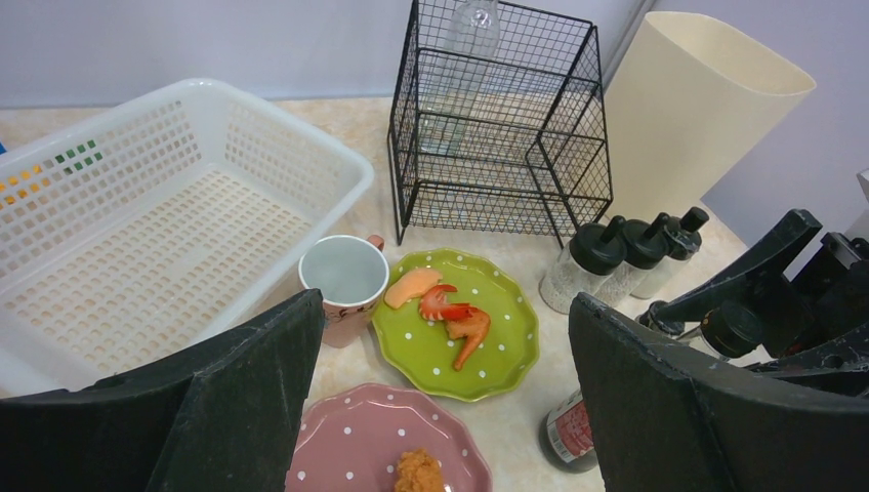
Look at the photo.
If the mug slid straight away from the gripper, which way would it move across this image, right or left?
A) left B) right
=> A)
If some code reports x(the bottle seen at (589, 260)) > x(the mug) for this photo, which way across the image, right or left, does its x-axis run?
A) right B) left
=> A)
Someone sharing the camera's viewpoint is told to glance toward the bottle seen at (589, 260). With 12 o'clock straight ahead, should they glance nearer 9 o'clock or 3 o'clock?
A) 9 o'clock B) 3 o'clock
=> B)
